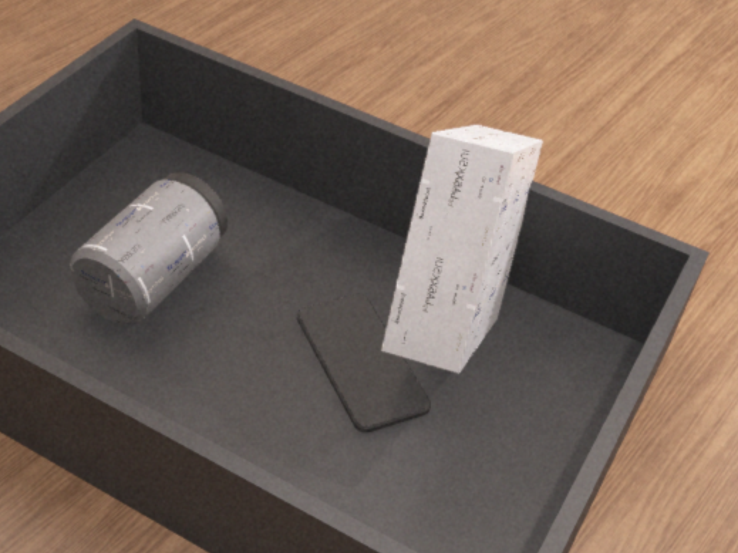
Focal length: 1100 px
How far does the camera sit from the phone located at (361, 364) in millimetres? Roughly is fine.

Close to 947 mm.

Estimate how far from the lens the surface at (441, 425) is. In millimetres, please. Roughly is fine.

Depth: 919 mm.

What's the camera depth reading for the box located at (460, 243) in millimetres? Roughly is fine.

I'd say 793 mm.

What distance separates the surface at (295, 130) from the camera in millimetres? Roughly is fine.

The camera is 1063 mm from the surface at (295, 130).

